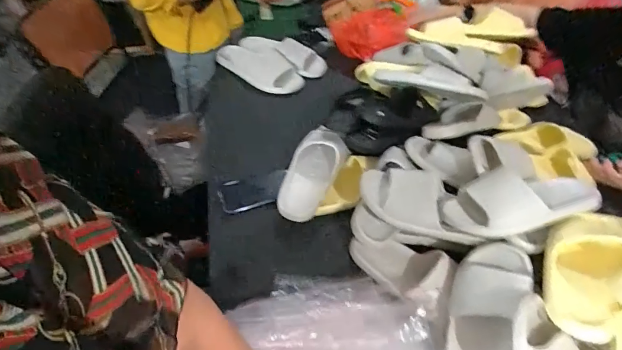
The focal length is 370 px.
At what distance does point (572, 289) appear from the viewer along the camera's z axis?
0.57 metres

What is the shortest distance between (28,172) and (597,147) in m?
1.18

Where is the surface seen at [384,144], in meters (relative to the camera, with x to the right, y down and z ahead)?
(0.164, -0.069, 0.841)

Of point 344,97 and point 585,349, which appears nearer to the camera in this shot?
point 585,349

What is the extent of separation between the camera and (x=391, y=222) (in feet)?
2.27

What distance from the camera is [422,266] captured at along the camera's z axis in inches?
27.35

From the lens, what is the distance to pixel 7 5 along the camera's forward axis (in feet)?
6.94

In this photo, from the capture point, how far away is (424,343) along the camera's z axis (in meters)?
0.55

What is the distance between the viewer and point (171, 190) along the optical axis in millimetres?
1167

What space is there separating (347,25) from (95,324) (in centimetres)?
111.8

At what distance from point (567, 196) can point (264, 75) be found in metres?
0.81

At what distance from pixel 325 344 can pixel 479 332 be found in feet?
0.78

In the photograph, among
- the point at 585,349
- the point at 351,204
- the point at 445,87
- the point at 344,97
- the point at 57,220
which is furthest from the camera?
the point at 344,97

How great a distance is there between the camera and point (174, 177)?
3.751ft

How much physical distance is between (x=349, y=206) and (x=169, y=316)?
519 millimetres

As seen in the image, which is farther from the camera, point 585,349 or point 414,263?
point 414,263

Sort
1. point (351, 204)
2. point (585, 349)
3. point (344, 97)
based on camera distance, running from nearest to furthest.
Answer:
point (585, 349), point (351, 204), point (344, 97)

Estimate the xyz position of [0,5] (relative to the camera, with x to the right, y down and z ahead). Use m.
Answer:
(-1.779, -0.970, 2.138)

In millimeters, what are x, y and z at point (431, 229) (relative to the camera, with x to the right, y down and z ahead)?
(218, 98, 675)

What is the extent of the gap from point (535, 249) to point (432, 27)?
55.0cm

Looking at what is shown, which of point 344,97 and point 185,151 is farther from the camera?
point 185,151

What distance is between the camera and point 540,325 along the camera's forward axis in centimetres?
55.6

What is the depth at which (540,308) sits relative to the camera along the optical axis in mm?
567
